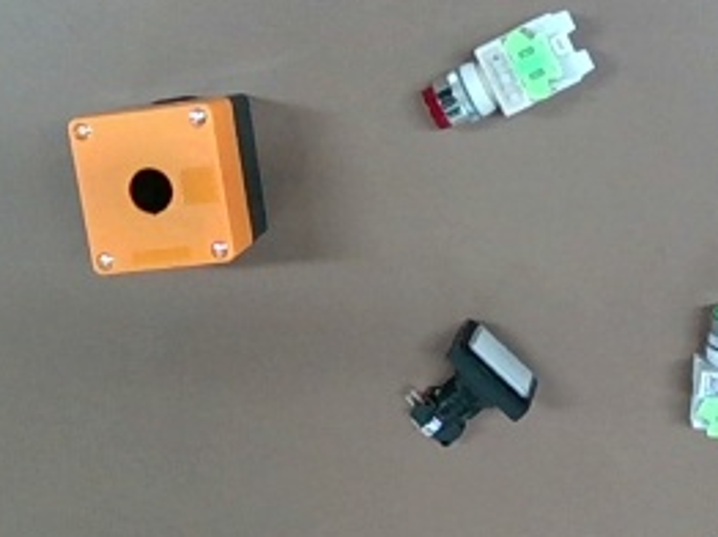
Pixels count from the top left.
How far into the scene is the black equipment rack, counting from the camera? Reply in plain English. I don't see any black equipment rack in this image.
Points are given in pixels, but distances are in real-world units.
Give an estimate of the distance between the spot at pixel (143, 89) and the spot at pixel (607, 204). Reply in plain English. 0.251 m or so.
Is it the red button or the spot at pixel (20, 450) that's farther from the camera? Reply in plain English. It would be the spot at pixel (20, 450).
